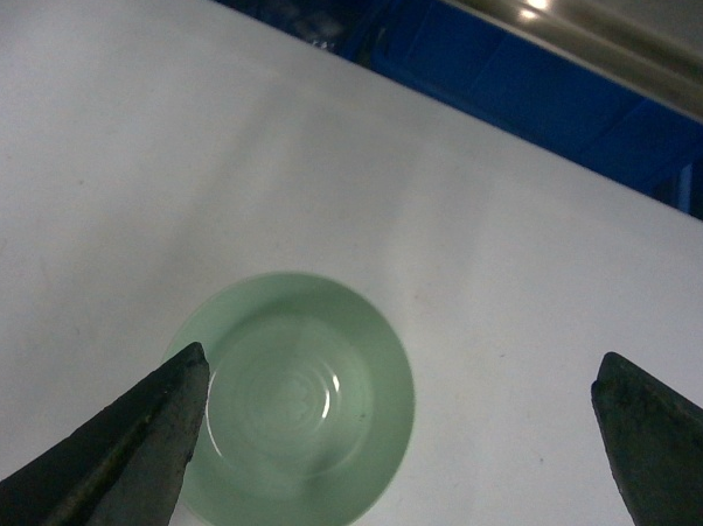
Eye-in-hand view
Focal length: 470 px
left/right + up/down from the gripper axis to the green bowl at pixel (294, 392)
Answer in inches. left 1.8, down 4.4
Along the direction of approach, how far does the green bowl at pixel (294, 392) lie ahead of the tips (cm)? 9.8
